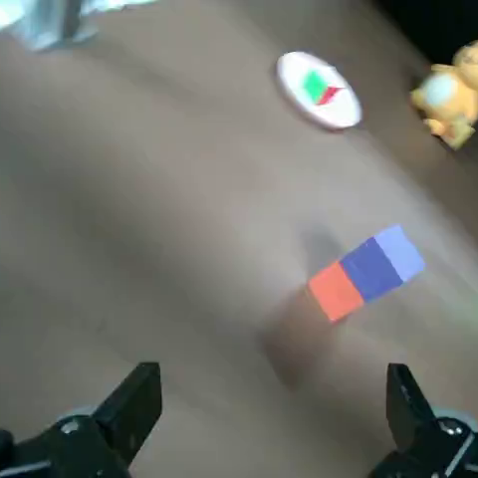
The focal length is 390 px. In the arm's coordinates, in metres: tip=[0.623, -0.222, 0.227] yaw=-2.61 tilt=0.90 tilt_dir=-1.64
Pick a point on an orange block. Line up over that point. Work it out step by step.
Orange block: at (332, 288)
Spot straight below the gripper: (130, 429)
Offset right in the picture ≈ 0.202 m
Offset up in the picture ≈ 0.177 m
Picture right, in the arm's axes = (cos(yaw), sin(yaw)) = (cos(-2.61), sin(-2.61)) = (-0.862, -0.507)
Picture up, in the arm's axes = (-sin(yaw), cos(yaw)) = (0.507, -0.862)
Move = offset right × picture right + offset up × picture up = 0.202 × (-0.862, -0.507) + 0.177 × (0.507, -0.862) = (-0.084, -0.255) m
Target = tip + move = (0.623, -0.222) + (-0.084, -0.255) = (0.539, -0.477) m
Length of the move = √((-0.084)² + (-0.255)²) = 0.268 m
Already lined up (within 0.02 m)? 0.268 ≥ 0.02, so no
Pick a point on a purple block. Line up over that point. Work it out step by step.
Purple block: at (402, 254)
Spot straight below the gripper: (130, 429)
Offset right in the picture ≈ 0.226 m
Offset up in the picture ≈ 0.187 m
Picture right, in the arm's axes = (cos(yaw), sin(yaw)) = (cos(-2.61), sin(-2.61)) = (-0.862, -0.507)
Picture up, in the arm's axes = (-sin(yaw), cos(yaw)) = (0.507, -0.862)
Move = offset right × picture right + offset up × picture up = 0.226 × (-0.862, -0.507) + 0.187 × (0.507, -0.862) = (-0.100, -0.276) m
Target = tip + move = (0.623, -0.222) + (-0.100, -0.276) = (0.523, -0.498) m
Length of the move = √((-0.100)² + (-0.276)²) = 0.294 m
Already lined up (within 0.02 m)? 0.294 ≥ 0.02, so no
